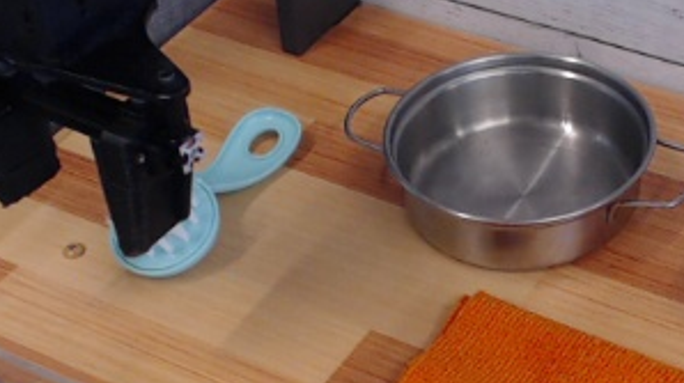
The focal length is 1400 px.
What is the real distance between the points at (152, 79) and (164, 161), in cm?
2.6
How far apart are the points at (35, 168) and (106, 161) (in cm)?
7.1
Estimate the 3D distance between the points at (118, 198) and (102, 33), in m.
0.049
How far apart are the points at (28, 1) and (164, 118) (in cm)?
4.8
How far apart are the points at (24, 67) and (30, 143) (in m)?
0.062
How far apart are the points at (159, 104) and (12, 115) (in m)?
0.079
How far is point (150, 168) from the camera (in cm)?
41.4
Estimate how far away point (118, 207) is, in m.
0.424
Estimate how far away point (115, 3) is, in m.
0.414
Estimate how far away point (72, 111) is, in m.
0.421
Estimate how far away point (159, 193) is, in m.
0.437
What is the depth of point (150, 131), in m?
0.408
